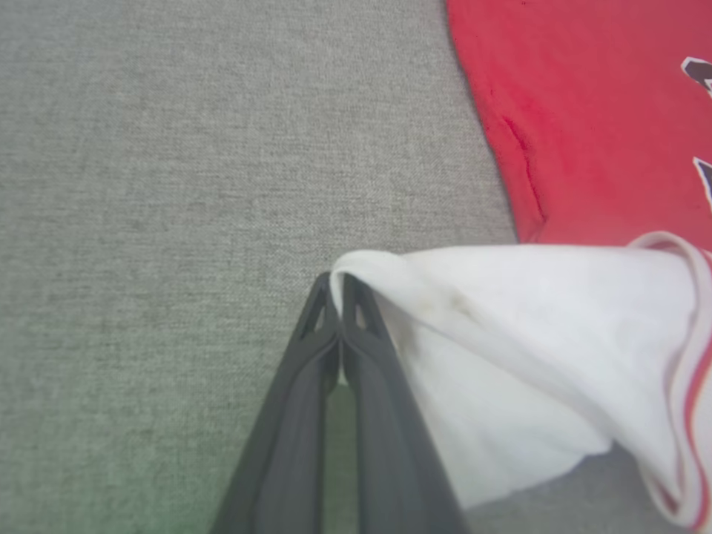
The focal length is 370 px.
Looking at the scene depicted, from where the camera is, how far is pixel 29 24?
0.470ft

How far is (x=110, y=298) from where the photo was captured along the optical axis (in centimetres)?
10.3

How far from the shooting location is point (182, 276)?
0.109 metres

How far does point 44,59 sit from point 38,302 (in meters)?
0.105

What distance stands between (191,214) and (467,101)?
12.3 centimetres

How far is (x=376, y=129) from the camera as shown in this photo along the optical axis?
0.141m

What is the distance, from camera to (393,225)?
0.126m

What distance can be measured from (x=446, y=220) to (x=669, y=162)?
121 mm

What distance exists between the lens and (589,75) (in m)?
0.176

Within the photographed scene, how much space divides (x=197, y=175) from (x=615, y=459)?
166 millimetres

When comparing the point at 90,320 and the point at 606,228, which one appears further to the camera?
the point at 606,228

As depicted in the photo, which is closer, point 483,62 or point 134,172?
point 134,172

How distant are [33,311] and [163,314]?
0.117 feet

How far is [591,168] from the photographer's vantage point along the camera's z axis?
14.9 cm

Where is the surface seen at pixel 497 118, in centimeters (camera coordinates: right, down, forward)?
(6.1, -6.4, 15.1)

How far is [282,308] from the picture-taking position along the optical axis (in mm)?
110

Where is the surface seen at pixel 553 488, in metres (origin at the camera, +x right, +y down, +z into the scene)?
(0.059, 0.066, 0.107)

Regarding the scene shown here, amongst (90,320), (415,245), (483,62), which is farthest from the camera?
(483,62)

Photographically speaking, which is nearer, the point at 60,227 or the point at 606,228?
the point at 60,227

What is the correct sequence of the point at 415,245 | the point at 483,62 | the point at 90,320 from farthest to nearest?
the point at 483,62
the point at 415,245
the point at 90,320

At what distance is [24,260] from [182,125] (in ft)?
0.216

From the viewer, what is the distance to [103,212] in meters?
0.113

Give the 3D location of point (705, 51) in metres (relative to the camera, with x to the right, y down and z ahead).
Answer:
(0.217, -0.134, 0.204)
